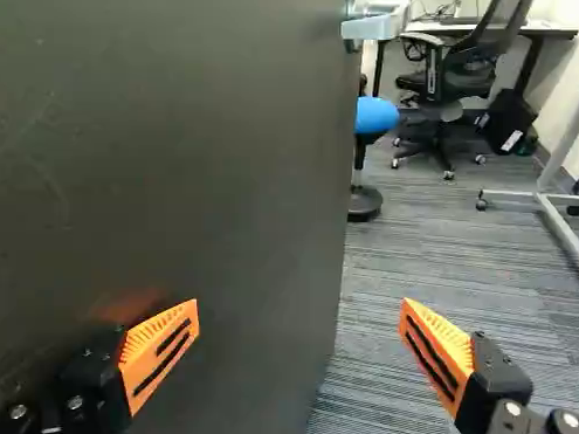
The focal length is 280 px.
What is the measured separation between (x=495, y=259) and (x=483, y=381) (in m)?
1.535

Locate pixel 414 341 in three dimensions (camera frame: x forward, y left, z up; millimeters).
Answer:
(156, -73, -73)

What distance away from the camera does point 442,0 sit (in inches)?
86.04

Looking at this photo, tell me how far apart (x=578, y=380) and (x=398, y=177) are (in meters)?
1.404

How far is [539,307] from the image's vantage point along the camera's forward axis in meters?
1.106

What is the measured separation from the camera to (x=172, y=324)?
160 millimetres

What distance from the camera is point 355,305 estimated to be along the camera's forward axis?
3.849ft

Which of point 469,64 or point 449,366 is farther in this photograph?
point 469,64

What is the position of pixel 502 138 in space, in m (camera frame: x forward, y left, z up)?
(2.163, -1.613, 0.590)

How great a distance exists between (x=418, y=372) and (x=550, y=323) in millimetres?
600

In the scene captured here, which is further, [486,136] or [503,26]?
[486,136]

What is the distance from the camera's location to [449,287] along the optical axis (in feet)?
3.983

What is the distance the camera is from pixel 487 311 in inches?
43.52

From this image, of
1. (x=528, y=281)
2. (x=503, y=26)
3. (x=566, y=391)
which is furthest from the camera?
(x=503, y=26)

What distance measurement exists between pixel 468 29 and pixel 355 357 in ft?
7.069

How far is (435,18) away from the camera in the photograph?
87.79 inches

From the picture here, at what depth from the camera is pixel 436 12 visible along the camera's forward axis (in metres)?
2.235
